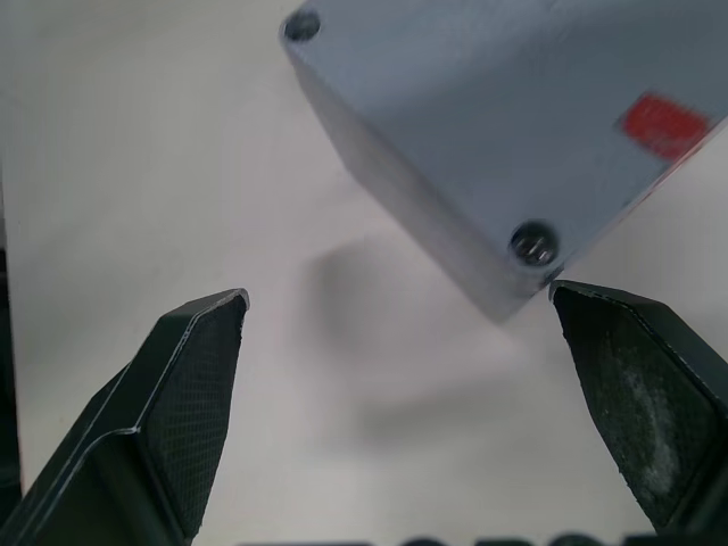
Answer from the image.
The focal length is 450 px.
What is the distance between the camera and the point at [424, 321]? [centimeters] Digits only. 13.1
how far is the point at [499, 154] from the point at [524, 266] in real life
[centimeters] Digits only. 2.2
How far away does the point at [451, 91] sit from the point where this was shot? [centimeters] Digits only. 8.9
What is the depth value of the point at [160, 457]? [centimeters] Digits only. 6.0
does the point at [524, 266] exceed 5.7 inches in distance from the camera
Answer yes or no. no
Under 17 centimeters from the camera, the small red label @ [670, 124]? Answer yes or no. yes
